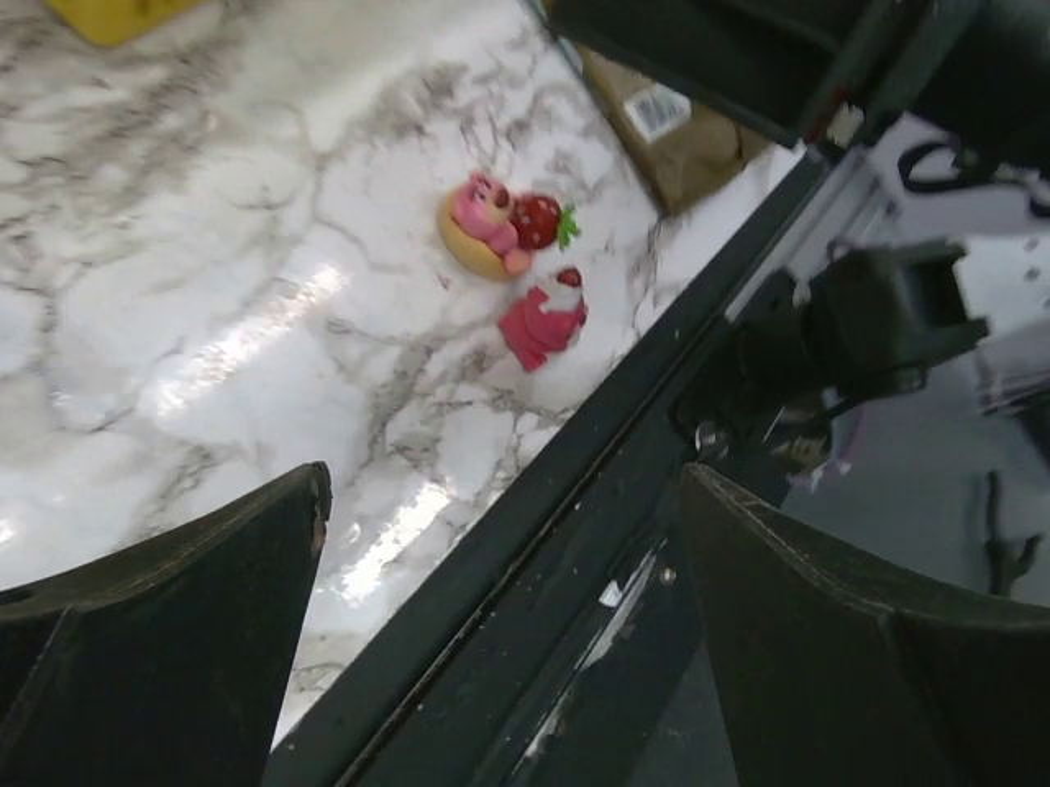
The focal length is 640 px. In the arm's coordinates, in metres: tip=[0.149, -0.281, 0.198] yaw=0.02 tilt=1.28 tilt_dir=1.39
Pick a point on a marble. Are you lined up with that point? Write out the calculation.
Marble: pixel (238, 304)
Going straight down, the gripper lands at: (302, 554)
Offset right in the picture ~ -0.044 m
Offset up in the picture ~ 0.113 m
Picture right, in the arm's axes = (cos(yaw), sin(yaw)) = (cos(0.02), sin(0.02)) = (1.000, 0.020)
Picture up, in the arm's axes = (-sin(yaw), cos(yaw)) = (-0.020, 1.000)
Move = offset right * picture right + offset up * picture up = -0.044 * (1.000, 0.020) + 0.113 * (-0.020, 1.000) = (-0.046, 0.112) m
Goal = tip + move = (0.149, -0.281) + (-0.046, 0.112) = (0.103, -0.169) m
Length of the move = sqrt((-0.046)**2 + 0.112**2) = 0.121 m
Lined up (within 0.02 m)? 0.121 >= 0.02, so no
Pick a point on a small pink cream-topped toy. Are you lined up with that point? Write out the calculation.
Small pink cream-topped toy: pixel (494, 228)
Going straight down, the gripper lands at: (302, 554)
Offset right in the picture ~ 0.073 m
Offset up in the picture ~ 0.175 m
Picture right, in the arm's axes = (cos(yaw), sin(yaw)) = (cos(0.02), sin(0.02)) = (1.000, 0.020)
Picture up, in the arm's axes = (-sin(yaw), cos(yaw)) = (-0.020, 1.000)
Move = offset right * picture right + offset up * picture up = 0.073 * (1.000, 0.020) + 0.175 * (-0.020, 1.000) = (0.069, 0.176) m
Goal = tip + move = (0.149, -0.281) + (0.069, 0.176) = (0.218, -0.105) m
Length of the move = sqrt(0.069**2 + 0.176**2) = 0.189 m
Lined up (within 0.02 m)? 0.189 >= 0.02, so no
